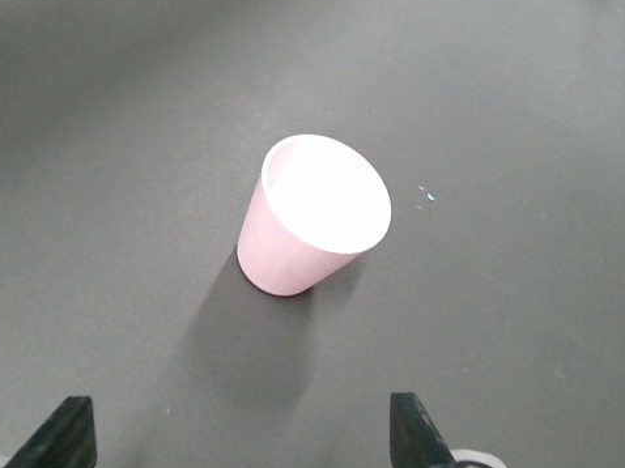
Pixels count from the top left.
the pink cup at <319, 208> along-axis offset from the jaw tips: 6.0 in
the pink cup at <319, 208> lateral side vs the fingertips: right
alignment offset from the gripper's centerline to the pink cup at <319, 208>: 1.4 in to the right; 2.6 in up
